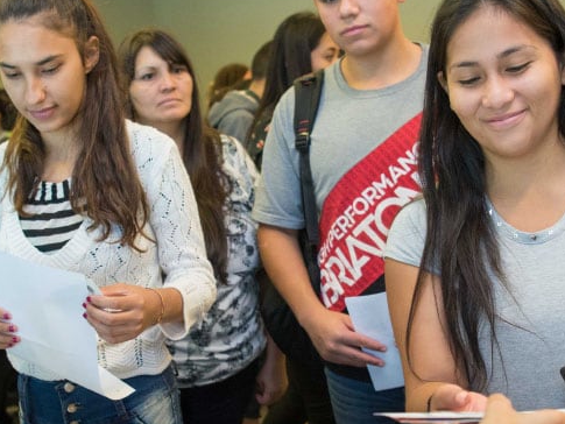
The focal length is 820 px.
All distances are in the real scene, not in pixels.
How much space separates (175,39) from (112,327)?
1401 mm

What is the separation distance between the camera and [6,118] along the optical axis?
5262 mm

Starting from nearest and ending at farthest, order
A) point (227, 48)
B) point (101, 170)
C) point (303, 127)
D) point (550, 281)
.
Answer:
point (550, 281) → point (101, 170) → point (303, 127) → point (227, 48)

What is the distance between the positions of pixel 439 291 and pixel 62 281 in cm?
60

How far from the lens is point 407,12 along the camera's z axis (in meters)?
7.43

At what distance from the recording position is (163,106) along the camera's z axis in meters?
2.37

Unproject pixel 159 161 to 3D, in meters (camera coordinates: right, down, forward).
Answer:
(-0.24, -0.10, 1.63)

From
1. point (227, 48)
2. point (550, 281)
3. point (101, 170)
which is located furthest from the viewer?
point (227, 48)

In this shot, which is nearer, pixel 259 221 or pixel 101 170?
pixel 101 170

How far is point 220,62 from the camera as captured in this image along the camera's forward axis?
9064 millimetres

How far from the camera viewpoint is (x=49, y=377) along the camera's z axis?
1.52 m

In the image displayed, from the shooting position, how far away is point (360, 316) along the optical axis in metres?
1.69

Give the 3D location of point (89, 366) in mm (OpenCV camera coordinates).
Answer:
(-316, 254, 1356)

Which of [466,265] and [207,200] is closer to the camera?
[466,265]

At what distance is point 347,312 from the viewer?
1808 mm

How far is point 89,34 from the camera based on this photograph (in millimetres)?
1657

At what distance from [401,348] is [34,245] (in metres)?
0.73

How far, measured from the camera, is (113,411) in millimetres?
1524

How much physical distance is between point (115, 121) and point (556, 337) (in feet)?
3.04

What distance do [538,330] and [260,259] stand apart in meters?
1.14

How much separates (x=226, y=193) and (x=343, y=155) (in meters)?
0.52

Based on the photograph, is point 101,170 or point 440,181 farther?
point 101,170

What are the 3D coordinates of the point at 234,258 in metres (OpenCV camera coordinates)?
(-0.12, 0.12, 2.16)
